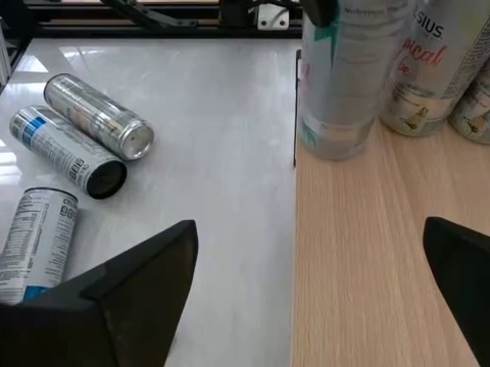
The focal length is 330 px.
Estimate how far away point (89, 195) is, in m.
0.394
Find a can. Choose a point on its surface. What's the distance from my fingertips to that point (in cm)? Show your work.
Where the fingertips would meet: at (310, 238), depth ≈ 10.9 cm
Can: at (101, 117), depth ≈ 41.3 cm
Forward = object depth - fingertip depth = 41.3 - 10.9 = 30.4 cm
Right of the fingertips ≈ -23.3 cm
Down from the fingertips ≈ -9.9 cm
Straight-line distance = √(forward² + right² + down²) = √(30.4² + (-23.3)² + (-9.9)²) = 39.6 cm
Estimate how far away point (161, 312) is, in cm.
8.1
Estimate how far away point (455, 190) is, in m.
0.251
